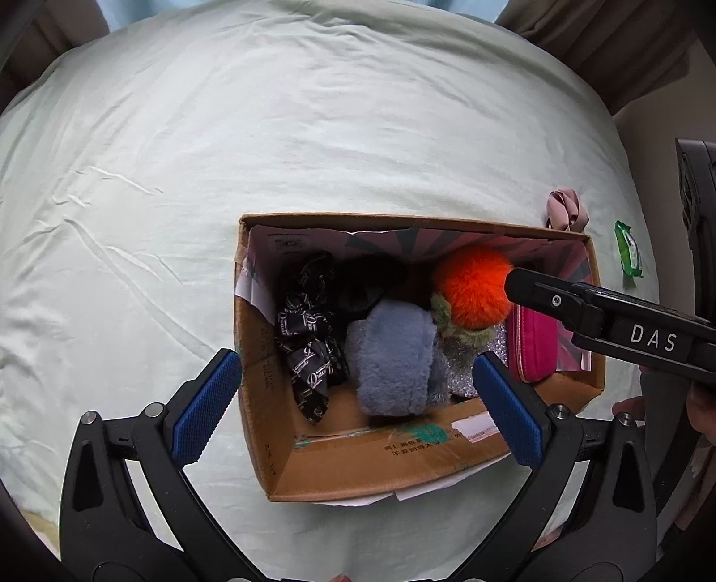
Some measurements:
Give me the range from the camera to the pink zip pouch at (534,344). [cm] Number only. 21.7
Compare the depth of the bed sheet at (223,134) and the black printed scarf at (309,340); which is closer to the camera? black printed scarf
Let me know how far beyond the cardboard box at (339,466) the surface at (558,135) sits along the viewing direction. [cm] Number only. 20.0
